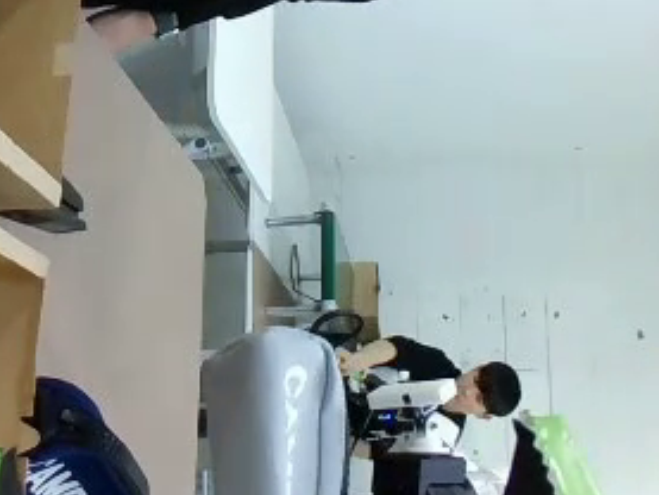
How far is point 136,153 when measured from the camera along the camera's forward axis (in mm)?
1004

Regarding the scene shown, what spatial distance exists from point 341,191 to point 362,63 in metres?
0.791

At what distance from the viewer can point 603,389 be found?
11.612ft

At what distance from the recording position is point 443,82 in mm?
3342

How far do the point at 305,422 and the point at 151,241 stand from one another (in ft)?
1.700

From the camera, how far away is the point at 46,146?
59.7 centimetres

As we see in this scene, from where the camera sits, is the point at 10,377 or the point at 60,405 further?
the point at 60,405

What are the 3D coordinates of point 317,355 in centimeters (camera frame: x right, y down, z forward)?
(-0.8, 7.6, 60.5)

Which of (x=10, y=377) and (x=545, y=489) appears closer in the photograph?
(x=545, y=489)

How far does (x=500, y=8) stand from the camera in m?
2.882

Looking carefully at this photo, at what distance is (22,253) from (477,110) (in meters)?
3.130

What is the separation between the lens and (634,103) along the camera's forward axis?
3401 millimetres

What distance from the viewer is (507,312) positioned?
3.662 m

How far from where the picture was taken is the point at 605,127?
357.1 cm

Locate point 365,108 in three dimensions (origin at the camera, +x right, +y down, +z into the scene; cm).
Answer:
(15.2, -57.1, 352.6)

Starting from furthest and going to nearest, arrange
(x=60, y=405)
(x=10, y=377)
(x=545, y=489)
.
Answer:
1. (x=60, y=405)
2. (x=10, y=377)
3. (x=545, y=489)

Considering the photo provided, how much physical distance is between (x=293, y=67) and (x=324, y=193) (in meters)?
0.779

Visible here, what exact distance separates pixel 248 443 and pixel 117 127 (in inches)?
19.59

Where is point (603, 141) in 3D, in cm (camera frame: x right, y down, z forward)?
(121.5, -45.8, 367.4)

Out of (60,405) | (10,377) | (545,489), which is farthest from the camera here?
(60,405)

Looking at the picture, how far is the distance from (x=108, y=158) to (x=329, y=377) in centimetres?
42.6

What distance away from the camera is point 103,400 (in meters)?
0.878

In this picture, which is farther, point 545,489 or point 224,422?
point 224,422
